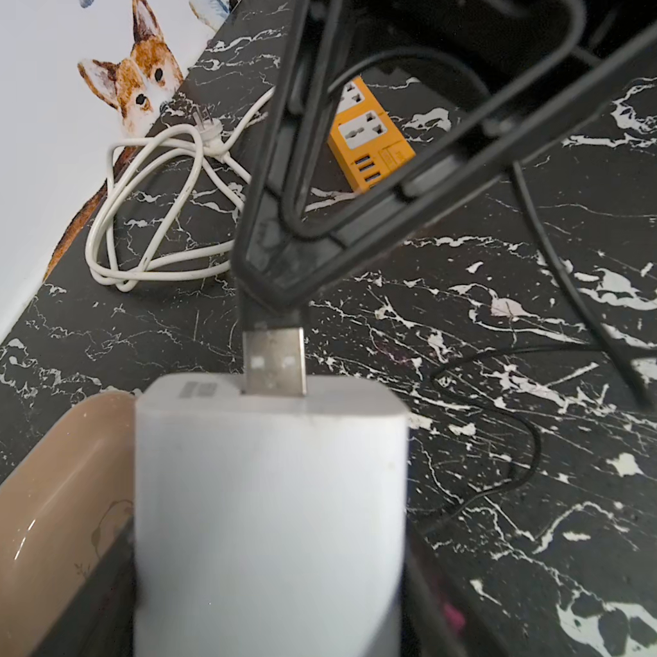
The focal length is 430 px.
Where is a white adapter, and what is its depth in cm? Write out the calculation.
Location: (269, 517)
Opposite edges: (134, 498), (407, 498)
Span in pixels = 407 - 134 = 273 px
Actual span: about 4.6 cm
Distance = focal length * actual span / span in pixels = 430 * 4.6 / 273 = 7.2 cm
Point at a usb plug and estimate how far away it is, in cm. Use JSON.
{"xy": [274, 360], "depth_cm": 7.9}
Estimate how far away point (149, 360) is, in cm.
37.1
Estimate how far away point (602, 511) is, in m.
0.215
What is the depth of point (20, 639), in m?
0.242
